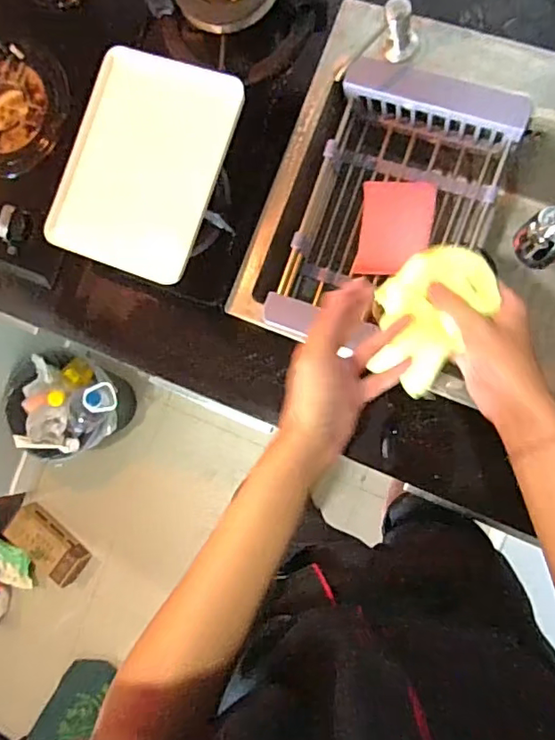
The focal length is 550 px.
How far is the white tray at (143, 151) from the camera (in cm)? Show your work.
Edges: (181, 62), (107, 266)
Actual size ≈ 24.3 cm
Size in the image = √((181 − 107)² + (266 − 62)²) = 217 px
Depth = focal length × actual size ÷ size in the image = 550 × 24.3 ÷ 217 = 61.6 cm
